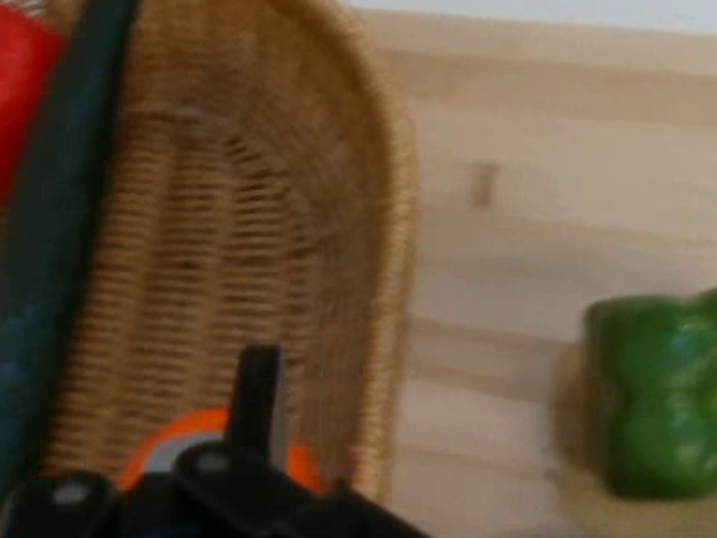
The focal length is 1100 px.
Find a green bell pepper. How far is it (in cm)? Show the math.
Position in the image: (686, 371)
Endpoints: (690, 301), (698, 496)
Apparent size = sqrt((698 - 690)**2 + (496 - 301)**2) = 195 px
True size ~ 5.6 cm
Depth = focal length * true size / apparent size = 1100 * 5.6 / 195 = 31.6 cm
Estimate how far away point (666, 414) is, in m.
0.31
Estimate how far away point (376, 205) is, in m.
0.37
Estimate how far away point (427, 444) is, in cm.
38.7
